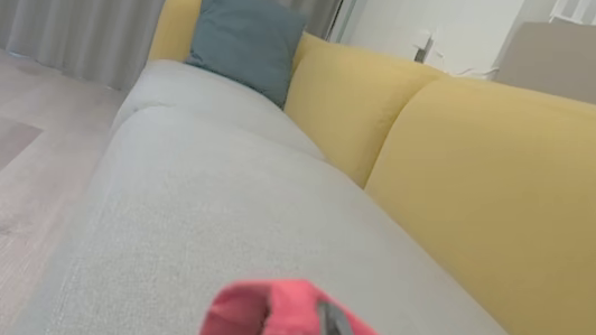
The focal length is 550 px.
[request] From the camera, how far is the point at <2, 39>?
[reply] 3.18 m
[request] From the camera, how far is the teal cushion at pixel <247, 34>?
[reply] 2.48 m
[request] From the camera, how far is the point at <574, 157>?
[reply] 0.79 m
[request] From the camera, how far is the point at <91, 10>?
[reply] 3.25 m
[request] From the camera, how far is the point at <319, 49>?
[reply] 2.36 m
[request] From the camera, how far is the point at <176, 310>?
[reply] 0.40 m
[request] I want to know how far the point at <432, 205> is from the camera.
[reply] 1.08 m
